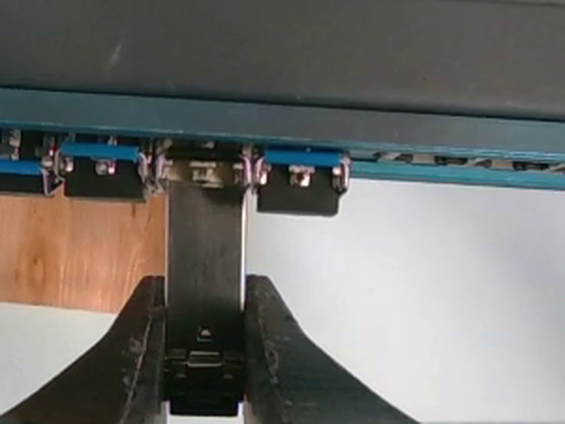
(1) How long would a straight line from the point at (299, 254) to the plug at pixel (207, 239) be?
Solution: 28.1 centimetres.
(2) Which is at a greater distance from the camera, the plug at pixel (207, 239) or the point at (357, 107)?
Solution: The plug at pixel (207, 239).
(3) Pick the farther one: the point at (87, 233) or the point at (190, 64).
Solution: The point at (87, 233).
(4) How far away from the viewer does the point at (299, 254) sit?
Solution: 40.6 centimetres.
(5) Depth of the point at (226, 370) from the viewer?
Solution: 12.9 centimetres.
(6) how far the point at (79, 171) from the point at (87, 233)
Solution: 29.0 centimetres.
